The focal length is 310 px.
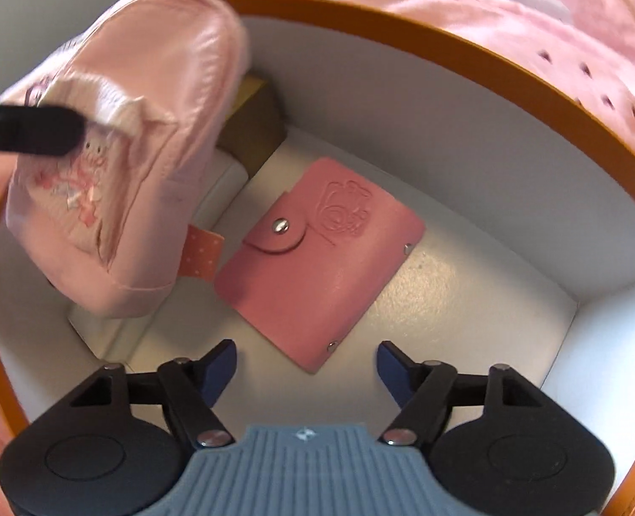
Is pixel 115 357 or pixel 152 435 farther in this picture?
pixel 115 357

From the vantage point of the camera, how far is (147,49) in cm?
7.6

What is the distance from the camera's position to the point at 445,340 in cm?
16.2

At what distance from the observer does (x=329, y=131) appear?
17.7cm

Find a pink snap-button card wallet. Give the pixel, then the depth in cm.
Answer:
(321, 260), 17.4 cm

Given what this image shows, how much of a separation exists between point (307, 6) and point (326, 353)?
6.62 inches

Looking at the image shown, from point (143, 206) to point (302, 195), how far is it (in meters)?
0.115

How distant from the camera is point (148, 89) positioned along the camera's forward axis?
0.252ft

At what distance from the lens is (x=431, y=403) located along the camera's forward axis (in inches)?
2.71

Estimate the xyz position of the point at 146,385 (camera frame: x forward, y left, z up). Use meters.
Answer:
(0.076, 0.049, -0.036)

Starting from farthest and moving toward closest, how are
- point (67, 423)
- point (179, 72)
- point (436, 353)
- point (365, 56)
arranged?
point (436, 353)
point (365, 56)
point (179, 72)
point (67, 423)

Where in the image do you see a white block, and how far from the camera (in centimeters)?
[212, 198], 18.4 centimeters

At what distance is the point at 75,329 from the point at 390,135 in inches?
9.22

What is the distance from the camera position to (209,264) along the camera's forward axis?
135mm

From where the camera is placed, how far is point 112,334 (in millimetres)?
164

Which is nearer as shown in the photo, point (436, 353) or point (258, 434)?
point (258, 434)

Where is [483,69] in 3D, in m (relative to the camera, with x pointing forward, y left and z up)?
(0.080, -0.055, 0.062)

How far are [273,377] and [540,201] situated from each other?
16.5 cm

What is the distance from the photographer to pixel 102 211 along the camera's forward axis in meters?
0.083
